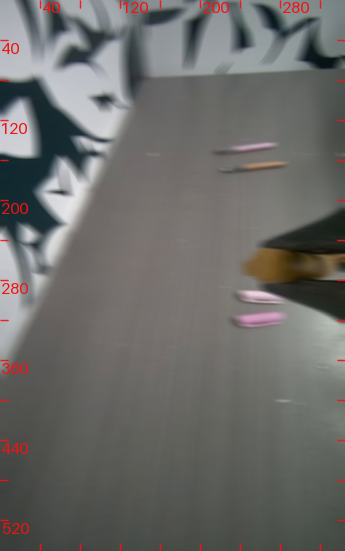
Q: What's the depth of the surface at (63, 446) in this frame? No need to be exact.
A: about 253 millimetres
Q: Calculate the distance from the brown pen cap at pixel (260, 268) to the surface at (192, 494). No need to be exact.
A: about 299 millimetres
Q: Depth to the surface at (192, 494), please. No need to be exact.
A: about 222 millimetres
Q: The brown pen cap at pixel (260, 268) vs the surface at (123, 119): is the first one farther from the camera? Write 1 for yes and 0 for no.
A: 0
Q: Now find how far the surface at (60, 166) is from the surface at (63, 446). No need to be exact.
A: about 480 millimetres
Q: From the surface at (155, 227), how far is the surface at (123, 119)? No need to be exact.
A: about 421 millimetres
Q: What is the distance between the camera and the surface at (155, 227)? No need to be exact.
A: about 386 millimetres
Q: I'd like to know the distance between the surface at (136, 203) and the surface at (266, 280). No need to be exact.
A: about 385 millimetres
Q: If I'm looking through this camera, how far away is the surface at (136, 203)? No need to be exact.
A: about 418 millimetres
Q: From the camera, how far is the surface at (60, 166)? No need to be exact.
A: about 404 millimetres
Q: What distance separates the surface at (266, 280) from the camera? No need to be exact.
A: about 74 millimetres
